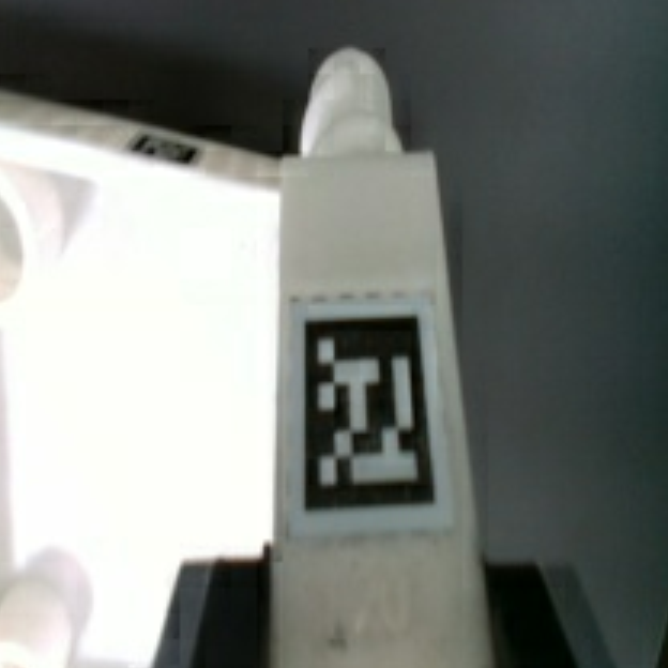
| depth to pixel (x=149, y=531) | 235mm |
| depth to pixel (x=59, y=586) | 238mm |
| foreground pick, pixel (x=232, y=72) vs pixel (x=602, y=618) | Pixel (x=232, y=72) |
| deeper object, pixel (x=627, y=573) vs pixel (x=110, y=325) | Pixel (x=627, y=573) |
| depth to pixel (x=110, y=49) | 193mm |
| est. distance pixel (x=149, y=531) to pixel (x=602, y=618) | 231mm |
| 3D dist pixel (x=627, y=573) to pixel (x=59, y=586) | 281mm |
